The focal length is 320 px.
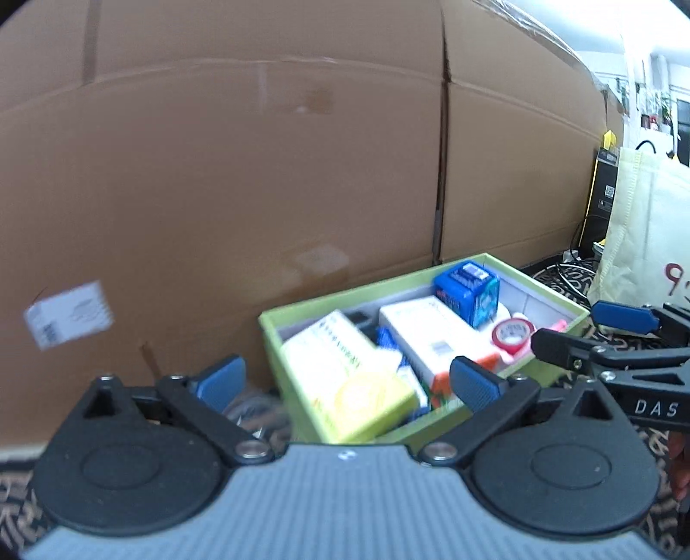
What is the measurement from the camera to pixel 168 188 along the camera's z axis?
20.6 cm

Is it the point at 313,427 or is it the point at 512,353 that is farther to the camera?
the point at 512,353

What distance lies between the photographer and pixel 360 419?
18.2 cm

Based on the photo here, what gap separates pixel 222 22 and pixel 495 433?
11.30 inches

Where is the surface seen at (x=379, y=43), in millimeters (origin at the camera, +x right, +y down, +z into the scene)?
(31, -225, 242)

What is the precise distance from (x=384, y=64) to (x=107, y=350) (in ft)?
1.193

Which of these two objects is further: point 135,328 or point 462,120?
point 462,120

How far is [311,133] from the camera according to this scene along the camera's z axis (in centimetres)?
25.0

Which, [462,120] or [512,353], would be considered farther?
[462,120]

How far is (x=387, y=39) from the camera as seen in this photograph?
0.801 feet

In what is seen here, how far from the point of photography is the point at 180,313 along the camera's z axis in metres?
0.246

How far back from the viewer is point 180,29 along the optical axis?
0.158 m

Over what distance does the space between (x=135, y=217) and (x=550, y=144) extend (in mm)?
601

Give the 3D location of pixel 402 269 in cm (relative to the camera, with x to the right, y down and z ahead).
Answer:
(6.4, -1.3, 36.8)

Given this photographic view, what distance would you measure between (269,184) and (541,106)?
45.8 centimetres

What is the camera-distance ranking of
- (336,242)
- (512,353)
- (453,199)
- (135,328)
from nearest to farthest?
(135,328)
(512,353)
(336,242)
(453,199)

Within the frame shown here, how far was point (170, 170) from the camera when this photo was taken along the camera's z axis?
20.1 centimetres

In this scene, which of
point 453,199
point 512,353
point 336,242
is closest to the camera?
point 512,353

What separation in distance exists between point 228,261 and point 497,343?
0.254 m

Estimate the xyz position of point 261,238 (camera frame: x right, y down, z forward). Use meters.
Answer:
(-0.072, -0.036, 0.264)

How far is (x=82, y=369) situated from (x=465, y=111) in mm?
485

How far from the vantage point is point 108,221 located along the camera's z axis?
0.188 metres

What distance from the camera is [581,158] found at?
534mm
